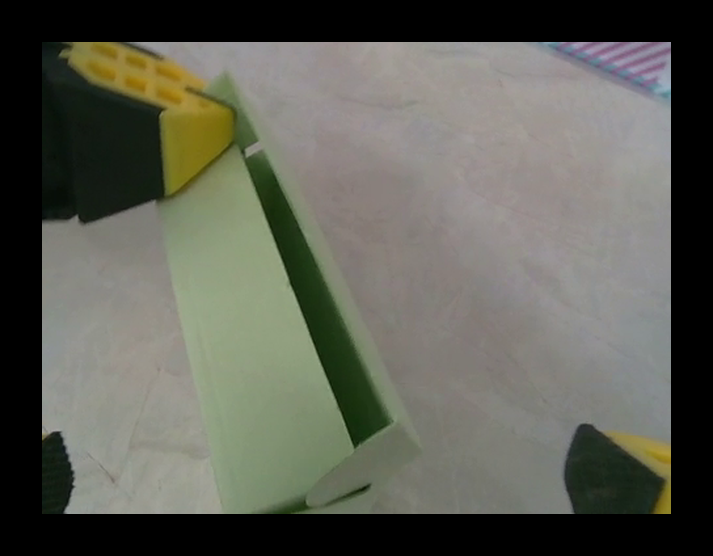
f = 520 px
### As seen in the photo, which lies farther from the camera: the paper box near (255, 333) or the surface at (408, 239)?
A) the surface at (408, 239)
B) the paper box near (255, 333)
A

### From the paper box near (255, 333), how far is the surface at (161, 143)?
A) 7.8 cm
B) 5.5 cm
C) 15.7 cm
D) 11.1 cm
A

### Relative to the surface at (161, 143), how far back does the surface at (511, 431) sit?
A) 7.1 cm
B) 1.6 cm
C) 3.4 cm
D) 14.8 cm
A

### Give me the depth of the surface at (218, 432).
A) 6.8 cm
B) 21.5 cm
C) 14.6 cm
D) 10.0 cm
C

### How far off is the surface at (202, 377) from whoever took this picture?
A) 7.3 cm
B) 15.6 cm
B

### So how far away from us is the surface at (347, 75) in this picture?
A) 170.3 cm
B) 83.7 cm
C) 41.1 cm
C

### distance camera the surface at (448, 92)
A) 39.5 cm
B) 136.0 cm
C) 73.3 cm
A

